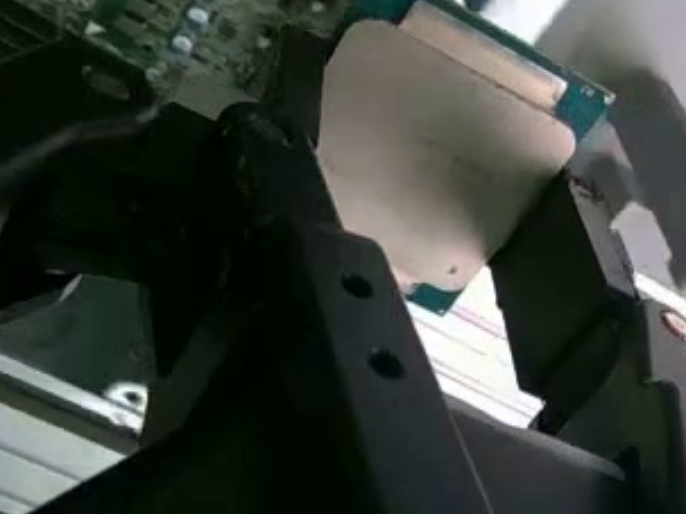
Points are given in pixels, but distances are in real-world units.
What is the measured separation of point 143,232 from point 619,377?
0.200ft

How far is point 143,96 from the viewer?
10.5 centimetres

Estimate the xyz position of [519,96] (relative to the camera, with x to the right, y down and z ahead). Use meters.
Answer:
(0.028, -0.025, 0.139)

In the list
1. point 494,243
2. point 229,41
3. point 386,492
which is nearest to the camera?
point 386,492

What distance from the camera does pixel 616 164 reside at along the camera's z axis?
0.427m

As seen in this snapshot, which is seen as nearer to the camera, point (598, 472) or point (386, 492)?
point (386, 492)

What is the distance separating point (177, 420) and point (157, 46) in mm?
323

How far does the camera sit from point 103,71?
0.105 m

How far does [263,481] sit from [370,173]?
7.9 cm

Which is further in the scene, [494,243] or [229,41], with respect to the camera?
[229,41]

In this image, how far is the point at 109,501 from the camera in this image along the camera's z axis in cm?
6.7

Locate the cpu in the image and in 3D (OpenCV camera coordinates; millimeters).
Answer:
[442, 152], at (16, -17, 143)

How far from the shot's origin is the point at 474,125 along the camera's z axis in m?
0.141

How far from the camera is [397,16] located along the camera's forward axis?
13.3 cm

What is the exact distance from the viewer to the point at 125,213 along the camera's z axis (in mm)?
105

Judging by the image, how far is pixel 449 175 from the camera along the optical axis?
0.146m

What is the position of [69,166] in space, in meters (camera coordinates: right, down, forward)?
(-0.030, -0.010, 0.097)

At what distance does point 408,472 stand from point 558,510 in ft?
0.075
